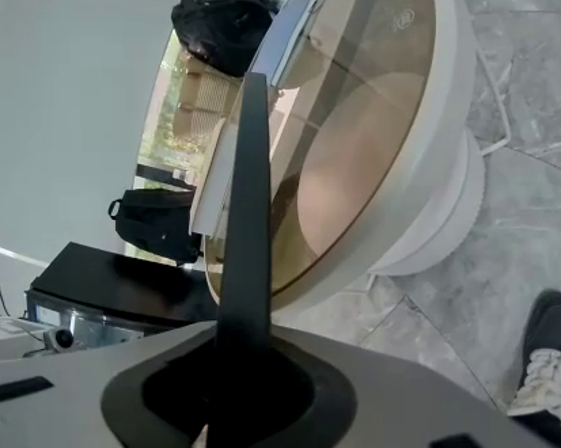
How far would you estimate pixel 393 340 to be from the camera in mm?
485

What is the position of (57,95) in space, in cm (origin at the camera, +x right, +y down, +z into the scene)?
(-107.9, -65.9, 54.4)

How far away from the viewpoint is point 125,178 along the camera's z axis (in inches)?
35.61

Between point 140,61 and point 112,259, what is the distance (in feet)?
3.330

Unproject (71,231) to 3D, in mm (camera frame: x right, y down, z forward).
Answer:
(-1304, 62, 890)

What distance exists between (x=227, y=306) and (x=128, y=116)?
115.3 centimetres

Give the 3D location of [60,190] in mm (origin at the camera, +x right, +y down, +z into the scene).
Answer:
(-1250, -188, 761)

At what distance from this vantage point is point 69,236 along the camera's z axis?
0.900 metres

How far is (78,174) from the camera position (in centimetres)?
77.4

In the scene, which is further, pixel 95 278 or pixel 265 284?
pixel 95 278

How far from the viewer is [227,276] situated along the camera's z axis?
0.075 m

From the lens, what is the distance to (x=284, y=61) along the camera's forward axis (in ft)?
0.752

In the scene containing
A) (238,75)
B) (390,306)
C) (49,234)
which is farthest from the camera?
(49,234)

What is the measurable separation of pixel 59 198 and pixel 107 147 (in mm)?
481

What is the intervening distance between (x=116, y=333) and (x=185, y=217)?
1.964 feet

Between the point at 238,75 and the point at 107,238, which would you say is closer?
the point at 238,75

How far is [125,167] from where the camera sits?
879 mm

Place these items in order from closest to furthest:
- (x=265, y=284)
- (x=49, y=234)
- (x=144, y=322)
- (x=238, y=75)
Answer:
(x=265, y=284) → (x=144, y=322) → (x=238, y=75) → (x=49, y=234)

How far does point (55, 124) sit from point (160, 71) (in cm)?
64.8

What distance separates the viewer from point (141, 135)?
83.9 cm

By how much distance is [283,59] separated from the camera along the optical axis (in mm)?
228

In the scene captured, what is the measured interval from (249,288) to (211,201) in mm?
311

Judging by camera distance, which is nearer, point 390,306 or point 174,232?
point 390,306
